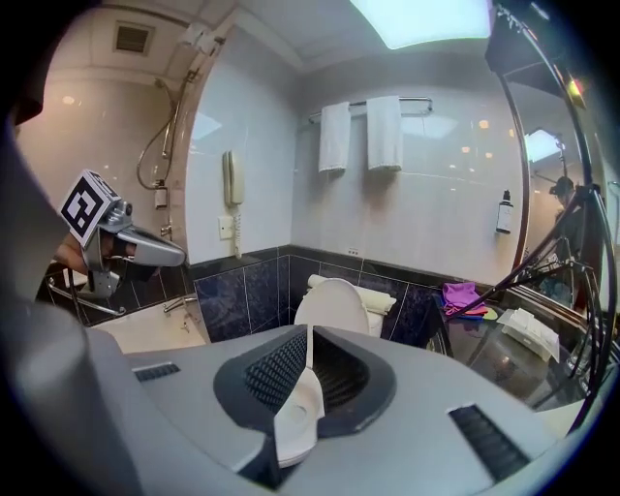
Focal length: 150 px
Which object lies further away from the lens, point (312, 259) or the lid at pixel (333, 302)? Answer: point (312, 259)
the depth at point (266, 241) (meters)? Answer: 0.757 m
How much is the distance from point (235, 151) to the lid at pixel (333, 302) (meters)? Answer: 0.751 m
